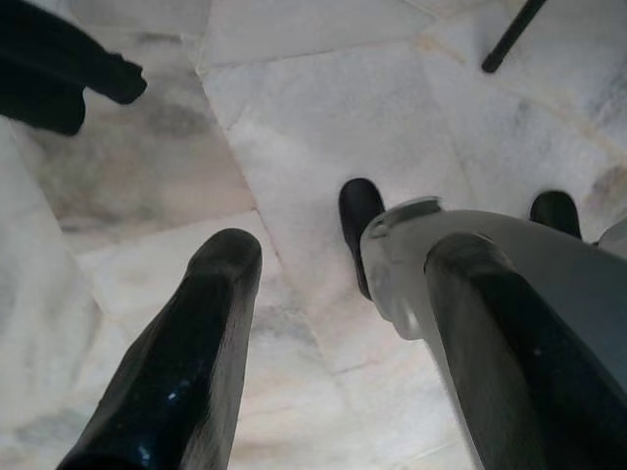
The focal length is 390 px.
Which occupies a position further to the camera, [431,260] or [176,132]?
[176,132]

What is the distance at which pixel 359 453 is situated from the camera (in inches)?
25.18

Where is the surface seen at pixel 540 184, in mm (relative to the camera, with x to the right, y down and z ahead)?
(346, -78, 608)

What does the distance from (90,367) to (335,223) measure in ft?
1.525

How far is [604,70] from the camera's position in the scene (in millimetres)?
589

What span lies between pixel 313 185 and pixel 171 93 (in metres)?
0.249

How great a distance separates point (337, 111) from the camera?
58.4cm

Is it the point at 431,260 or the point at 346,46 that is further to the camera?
the point at 346,46

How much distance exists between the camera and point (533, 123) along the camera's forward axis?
59.8 cm

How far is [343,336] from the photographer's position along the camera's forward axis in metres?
0.613

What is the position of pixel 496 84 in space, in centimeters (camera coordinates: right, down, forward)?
(27.0, -22.6, 59.1)

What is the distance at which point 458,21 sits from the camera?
578mm

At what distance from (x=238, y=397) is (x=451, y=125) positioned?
0.595 m

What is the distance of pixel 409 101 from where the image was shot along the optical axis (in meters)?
0.595

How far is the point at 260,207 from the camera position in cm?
59.7

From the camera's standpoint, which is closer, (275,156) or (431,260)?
(431,260)

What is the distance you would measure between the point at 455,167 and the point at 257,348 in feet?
1.364

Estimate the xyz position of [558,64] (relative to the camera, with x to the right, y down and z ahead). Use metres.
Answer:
(0.362, -0.255, 0.588)

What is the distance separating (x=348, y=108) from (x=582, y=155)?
14.39 inches

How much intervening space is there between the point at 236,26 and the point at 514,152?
0.455 metres

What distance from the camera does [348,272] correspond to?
1.963ft
